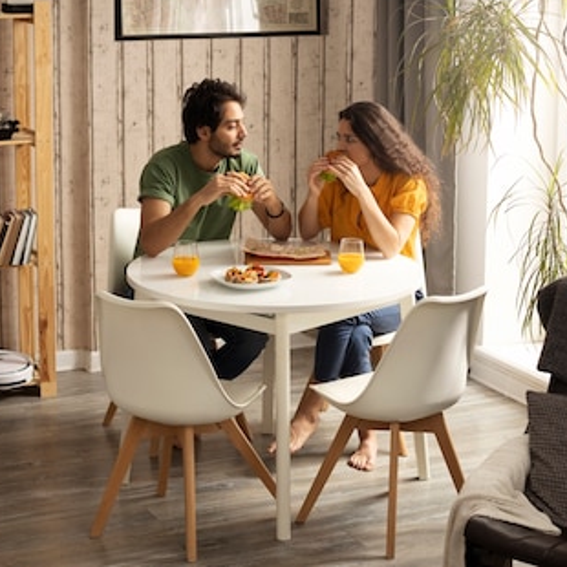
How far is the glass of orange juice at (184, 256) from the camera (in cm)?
475.4
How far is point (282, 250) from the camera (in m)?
4.988
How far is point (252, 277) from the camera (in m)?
4.695
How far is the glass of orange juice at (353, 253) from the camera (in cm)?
477.7
